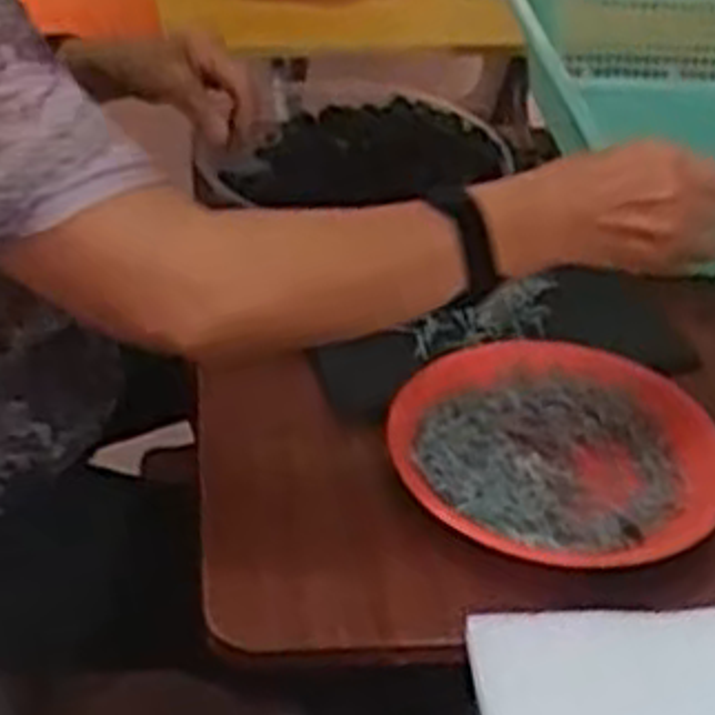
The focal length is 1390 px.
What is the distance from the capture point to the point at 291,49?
131.9 centimetres

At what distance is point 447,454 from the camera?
0.792m

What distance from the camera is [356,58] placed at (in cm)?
133.8

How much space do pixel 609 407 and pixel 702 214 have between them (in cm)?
13.6

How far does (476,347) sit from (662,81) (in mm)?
537

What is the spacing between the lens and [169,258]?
0.664m

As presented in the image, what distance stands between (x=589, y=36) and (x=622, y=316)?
47.9 centimetres

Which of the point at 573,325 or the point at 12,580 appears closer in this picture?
the point at 12,580

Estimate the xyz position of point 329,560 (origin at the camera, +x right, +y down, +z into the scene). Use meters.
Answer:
(-0.014, 0.105, 0.731)

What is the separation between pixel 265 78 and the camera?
111.6 centimetres

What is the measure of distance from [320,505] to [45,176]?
22.7cm

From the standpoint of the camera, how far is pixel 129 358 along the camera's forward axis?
1059 millimetres

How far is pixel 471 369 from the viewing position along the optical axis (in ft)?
2.837

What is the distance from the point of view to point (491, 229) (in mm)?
746

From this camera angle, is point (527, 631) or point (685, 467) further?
point (685, 467)

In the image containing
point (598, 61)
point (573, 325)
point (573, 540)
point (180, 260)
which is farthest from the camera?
point (598, 61)

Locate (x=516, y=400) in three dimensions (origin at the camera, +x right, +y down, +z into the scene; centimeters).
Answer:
(9.7, 2.6, 84.7)

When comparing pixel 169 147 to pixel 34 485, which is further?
pixel 169 147

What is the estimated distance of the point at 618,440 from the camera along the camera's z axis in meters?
0.829

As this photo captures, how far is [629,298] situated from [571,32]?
469 mm

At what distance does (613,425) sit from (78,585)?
0.346 meters

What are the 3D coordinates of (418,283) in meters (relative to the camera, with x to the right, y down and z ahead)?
(0.032, -0.039, 0.725)

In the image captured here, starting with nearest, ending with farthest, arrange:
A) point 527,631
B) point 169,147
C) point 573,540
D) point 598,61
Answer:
point 527,631, point 573,540, point 169,147, point 598,61
